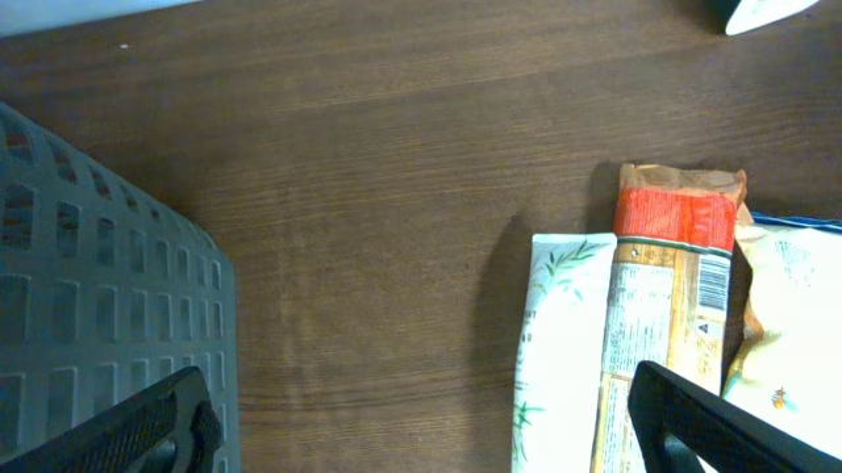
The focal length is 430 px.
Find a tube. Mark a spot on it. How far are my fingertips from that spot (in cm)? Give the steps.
Where the fingertips would meet: pixel (418, 388), depth ≈ 9.5 cm
Tube: pixel (559, 350), depth ≈ 29.7 cm
Forward = object depth - fingertip depth = 29.7 - 9.5 = 20.2 cm
Right of the fingertips ≈ 9.6 cm
Down from the fingertips ≈ 4.5 cm
Straight-line distance = √(forward² + right² + down²) = √(20.2² + 9.6² + 4.5²) = 22.8 cm
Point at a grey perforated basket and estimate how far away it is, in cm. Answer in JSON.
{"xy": [119, 293], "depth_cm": 21.5}
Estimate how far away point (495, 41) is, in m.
0.40
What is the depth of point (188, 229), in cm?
30.9
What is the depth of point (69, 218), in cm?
19.5
